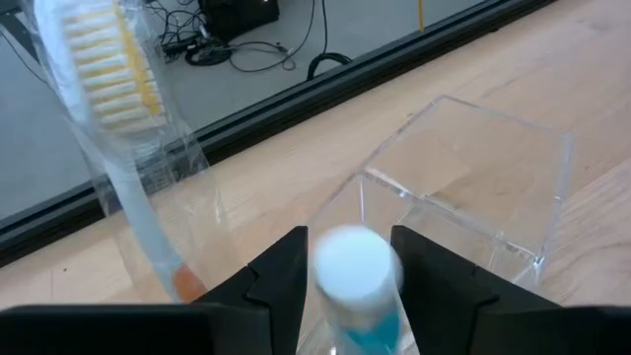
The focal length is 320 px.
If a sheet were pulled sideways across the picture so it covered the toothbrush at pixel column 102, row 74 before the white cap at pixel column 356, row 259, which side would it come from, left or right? left
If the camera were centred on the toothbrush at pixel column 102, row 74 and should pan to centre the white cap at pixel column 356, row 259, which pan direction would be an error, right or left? left
